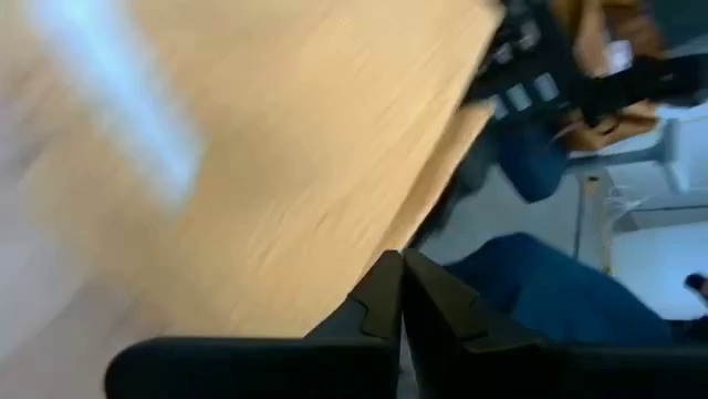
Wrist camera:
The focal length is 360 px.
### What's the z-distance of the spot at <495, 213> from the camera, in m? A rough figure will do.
1.82 metres

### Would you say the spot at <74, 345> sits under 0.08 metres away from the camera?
Nope

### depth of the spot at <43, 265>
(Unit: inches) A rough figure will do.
5 inches

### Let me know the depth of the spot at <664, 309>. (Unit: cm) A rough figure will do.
259 centimetres

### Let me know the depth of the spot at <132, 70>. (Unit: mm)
158 millimetres

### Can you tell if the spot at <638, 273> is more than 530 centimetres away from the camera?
Nope

